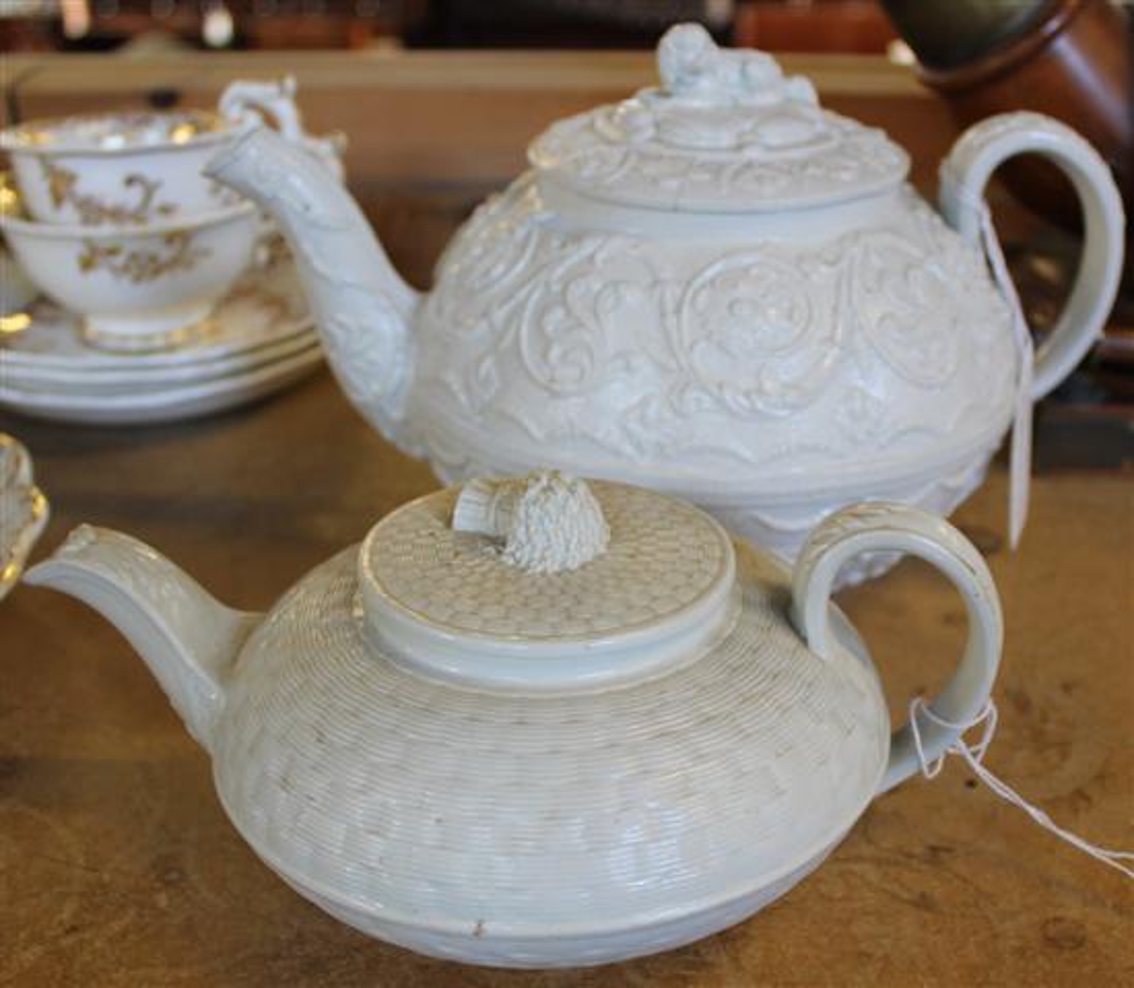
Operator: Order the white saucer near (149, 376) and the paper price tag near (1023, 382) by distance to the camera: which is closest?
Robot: the paper price tag
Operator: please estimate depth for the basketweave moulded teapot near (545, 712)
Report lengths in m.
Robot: roughly 0.409 m
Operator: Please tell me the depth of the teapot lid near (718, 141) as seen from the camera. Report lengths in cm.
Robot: roughly 51.0 cm
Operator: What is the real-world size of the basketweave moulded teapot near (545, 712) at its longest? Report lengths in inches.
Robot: roughly 7.7 in
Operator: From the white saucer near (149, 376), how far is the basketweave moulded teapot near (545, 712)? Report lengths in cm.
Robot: roughly 29.1 cm
